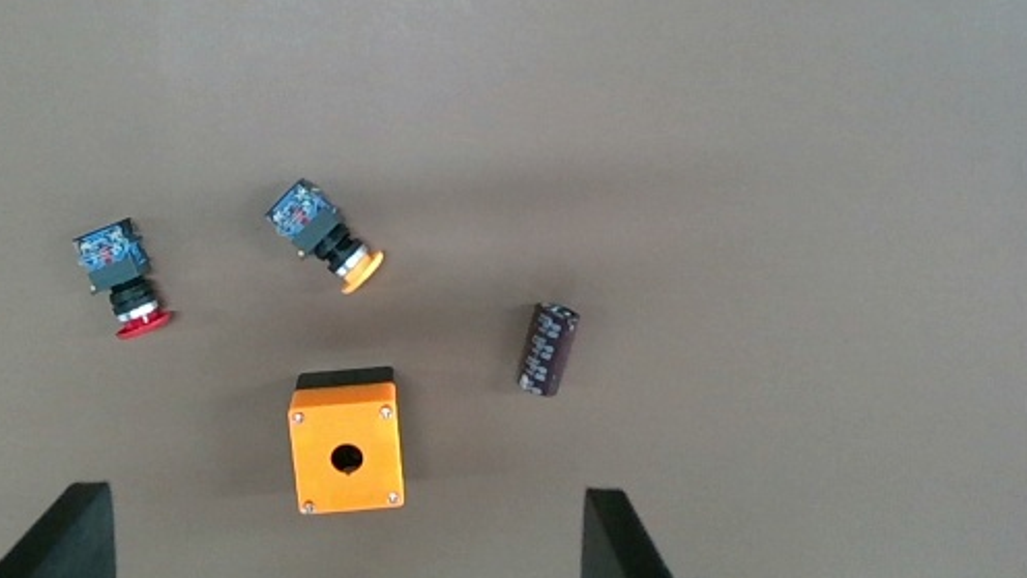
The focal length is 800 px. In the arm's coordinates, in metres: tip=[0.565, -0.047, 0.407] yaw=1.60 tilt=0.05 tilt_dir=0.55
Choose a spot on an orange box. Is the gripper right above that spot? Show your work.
Orange box: at (346, 444)
Where the gripper would land: (372, 208)
Gap right in the picture: about -0.019 m
Gap up in the picture: about -0.150 m
Picture right, in the arm's axes = (cos(yaw), sin(yaw)) = (cos(1.60), sin(1.60)) = (-0.029, 1.000)
Picture up, in the arm's axes = (-sin(yaw), cos(yaw)) = (-1.000, -0.029)
Move = gap right * picture right + gap up * picture up = -0.019 * (-0.029, 1.000) + (-0.150) * (-1.000, -0.029) = (0.151, -0.015) m
Goal = tip + move = (0.565, -0.047) + (0.151, -0.015) = (0.716, -0.062) m
Distance to move = sqrt(0.151^2 + (-0.015)^2) = 0.152 m
Lined up (within 0.02 m)? 0.152 >= 0.02, so no
